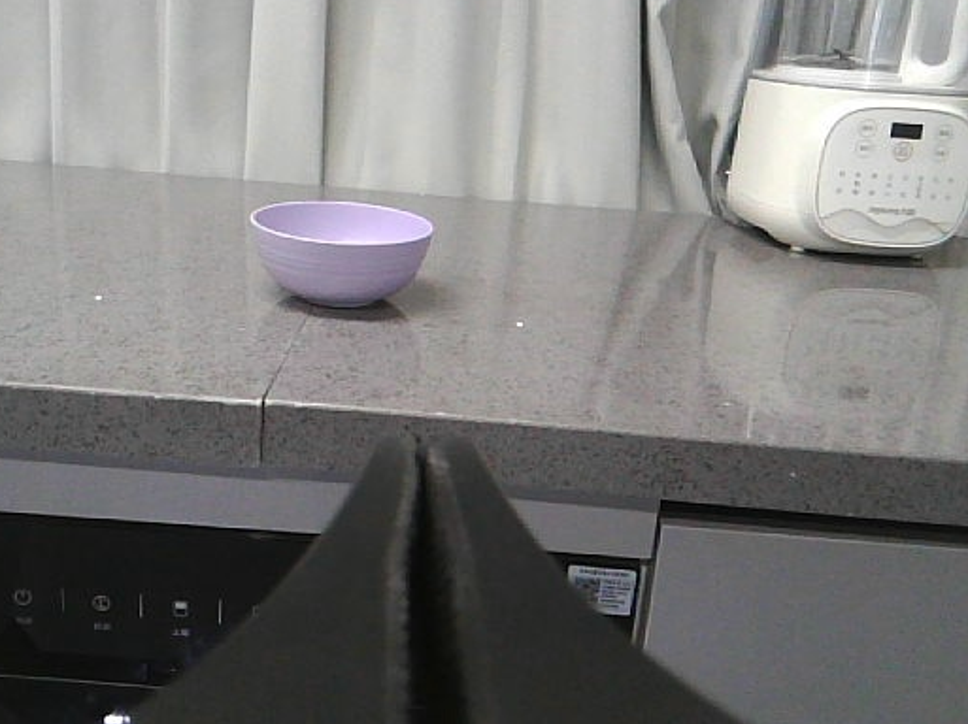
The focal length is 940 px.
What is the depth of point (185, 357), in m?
0.572
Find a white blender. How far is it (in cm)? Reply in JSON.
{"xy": [855, 132], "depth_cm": 89.0}
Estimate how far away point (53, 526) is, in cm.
55.8
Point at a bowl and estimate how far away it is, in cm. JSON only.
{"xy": [336, 253], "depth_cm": 63.1}
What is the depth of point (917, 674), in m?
0.561
